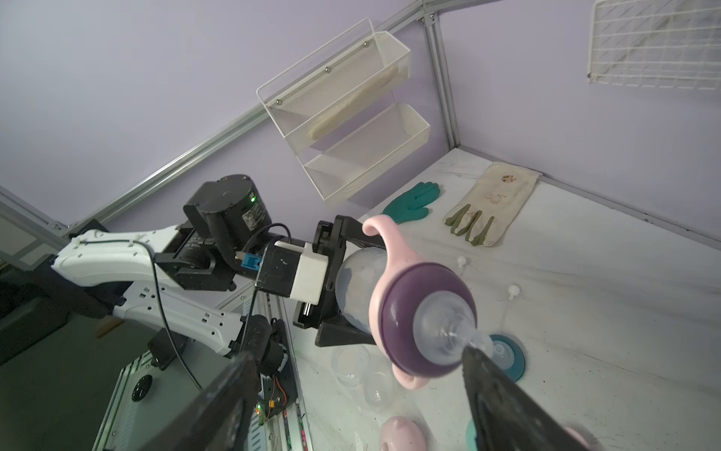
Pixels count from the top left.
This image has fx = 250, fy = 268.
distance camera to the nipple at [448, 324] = 13.8cm.
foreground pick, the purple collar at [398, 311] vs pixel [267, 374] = The purple collar at [398, 311].
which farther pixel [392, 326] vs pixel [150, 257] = Pixel [150, 257].
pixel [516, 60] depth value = 54.4cm.
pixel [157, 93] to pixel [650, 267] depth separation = 12.5cm.
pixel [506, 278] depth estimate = 49.7cm.
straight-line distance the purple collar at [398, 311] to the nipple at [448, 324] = 2.8cm.
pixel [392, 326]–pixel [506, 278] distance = 45.1cm.
